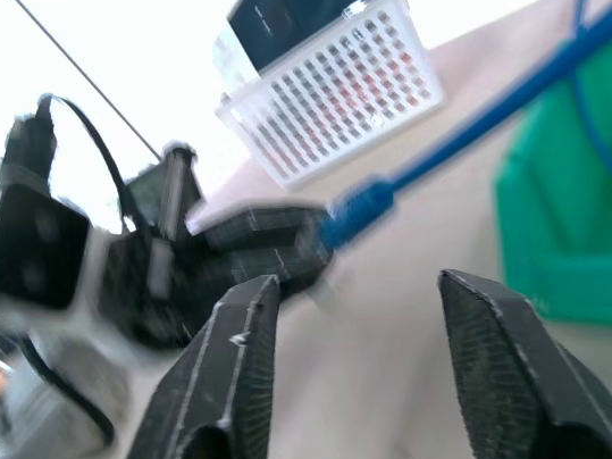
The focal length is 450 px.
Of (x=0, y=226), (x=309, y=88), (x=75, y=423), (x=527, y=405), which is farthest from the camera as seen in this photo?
(x=309, y=88)

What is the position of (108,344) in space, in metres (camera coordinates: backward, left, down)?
(-0.182, 0.081, 0.047)

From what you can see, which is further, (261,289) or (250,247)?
(250,247)

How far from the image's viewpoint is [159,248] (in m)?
0.19

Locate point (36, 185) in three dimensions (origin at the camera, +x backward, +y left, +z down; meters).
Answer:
(-0.156, 0.094, -0.015)

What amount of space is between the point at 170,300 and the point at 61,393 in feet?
0.35

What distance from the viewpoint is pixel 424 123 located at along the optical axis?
0.47 metres

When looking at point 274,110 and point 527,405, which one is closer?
point 527,405

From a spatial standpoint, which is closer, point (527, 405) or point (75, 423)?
point (527, 405)

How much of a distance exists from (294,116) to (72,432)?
38.9cm

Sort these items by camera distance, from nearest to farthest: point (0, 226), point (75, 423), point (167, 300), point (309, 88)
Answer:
point (0, 226)
point (167, 300)
point (75, 423)
point (309, 88)

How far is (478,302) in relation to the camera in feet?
0.25

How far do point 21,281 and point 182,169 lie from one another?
0.09m

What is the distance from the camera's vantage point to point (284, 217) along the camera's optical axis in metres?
0.18

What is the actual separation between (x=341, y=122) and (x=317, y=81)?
5.3cm

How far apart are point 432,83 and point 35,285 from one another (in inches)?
16.92

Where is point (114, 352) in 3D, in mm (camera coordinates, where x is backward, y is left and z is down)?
(-186, 80, 51)

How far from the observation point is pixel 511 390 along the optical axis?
6.4 centimetres

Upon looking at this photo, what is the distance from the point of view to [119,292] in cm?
18.1

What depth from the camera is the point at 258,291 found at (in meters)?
0.08

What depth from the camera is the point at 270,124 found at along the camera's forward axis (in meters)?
0.54

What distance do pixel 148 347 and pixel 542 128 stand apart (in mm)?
201

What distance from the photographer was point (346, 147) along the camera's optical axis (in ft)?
1.74
